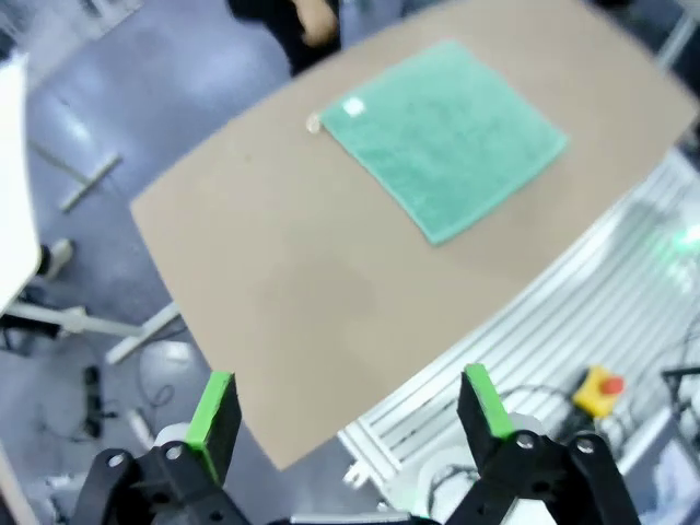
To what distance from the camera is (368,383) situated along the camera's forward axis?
0.590m

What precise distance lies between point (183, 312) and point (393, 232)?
39.5 cm

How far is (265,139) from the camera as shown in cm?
73.4

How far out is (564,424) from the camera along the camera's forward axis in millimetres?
629

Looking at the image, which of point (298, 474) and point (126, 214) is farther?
point (126, 214)

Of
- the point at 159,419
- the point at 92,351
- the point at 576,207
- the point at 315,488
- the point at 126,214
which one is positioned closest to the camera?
the point at 576,207

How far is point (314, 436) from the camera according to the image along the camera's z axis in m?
0.581

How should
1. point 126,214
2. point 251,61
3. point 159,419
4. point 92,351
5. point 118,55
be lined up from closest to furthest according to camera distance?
point 159,419
point 92,351
point 126,214
point 251,61
point 118,55

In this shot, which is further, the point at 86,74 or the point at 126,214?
the point at 86,74

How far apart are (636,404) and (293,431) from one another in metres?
0.676

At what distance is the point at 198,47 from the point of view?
2.071m

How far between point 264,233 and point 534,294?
1.713 feet

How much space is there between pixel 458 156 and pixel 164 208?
1.874ft

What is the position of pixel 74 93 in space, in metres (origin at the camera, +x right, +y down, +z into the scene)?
(-1.995, -1.284, 2.197)

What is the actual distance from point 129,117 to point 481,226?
7.274 feet

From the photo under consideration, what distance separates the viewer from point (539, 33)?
725 mm

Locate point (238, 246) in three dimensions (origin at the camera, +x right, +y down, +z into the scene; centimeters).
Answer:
(-19.3, -4.0, 68.1)

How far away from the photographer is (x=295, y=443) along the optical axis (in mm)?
582

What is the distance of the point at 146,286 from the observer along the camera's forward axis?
5.553ft

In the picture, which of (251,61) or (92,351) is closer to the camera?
(92,351)

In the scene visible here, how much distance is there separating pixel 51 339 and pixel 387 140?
2050 millimetres

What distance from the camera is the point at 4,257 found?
31.34 inches

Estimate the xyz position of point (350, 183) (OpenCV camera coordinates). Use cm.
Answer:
(0.4, -15.0, 68.1)
